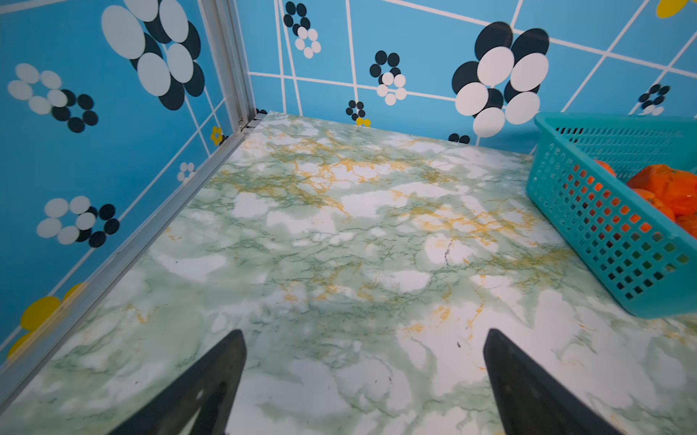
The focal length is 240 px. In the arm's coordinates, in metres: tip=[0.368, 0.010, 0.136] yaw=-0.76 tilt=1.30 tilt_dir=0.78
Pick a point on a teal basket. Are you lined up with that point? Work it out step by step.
Teal basket: at (637, 251)
Where the gripper would land, going straight down: (342, 412)
Error right in the picture ≈ 0.286 m
Error up in the picture ≈ 0.113 m
Picture right, in the arm's axes = (cos(yaw), sin(yaw)) = (cos(-0.76), sin(-0.76)) = (0.725, -0.689)
Picture up, in the arm's axes = (-sin(yaw), cos(yaw)) = (0.689, 0.725)
Move = error right × picture right + error up × picture up = 0.286 × (0.725, -0.689) + 0.113 × (0.689, 0.725) = (0.285, -0.115) m
New position = tip + move = (0.368, 0.010) + (0.285, -0.115) = (0.653, -0.105) m
Distance to move = √(0.285² + (-0.115)²) = 0.307 m
Lined up (within 0.02 m)? 0.307 ≥ 0.02, so no
